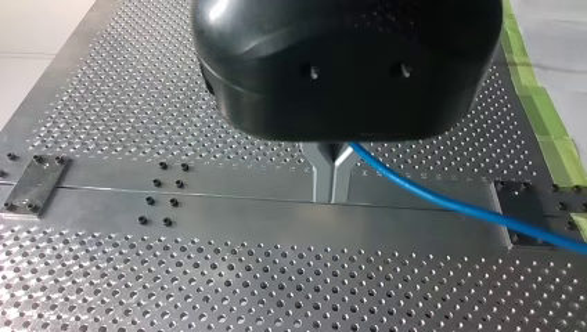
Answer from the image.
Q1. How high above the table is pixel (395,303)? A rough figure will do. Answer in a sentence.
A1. Measured up from the table, pixel (395,303) is at 0 mm.

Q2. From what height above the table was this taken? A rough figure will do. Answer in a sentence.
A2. The camera is 439 mm above the table.

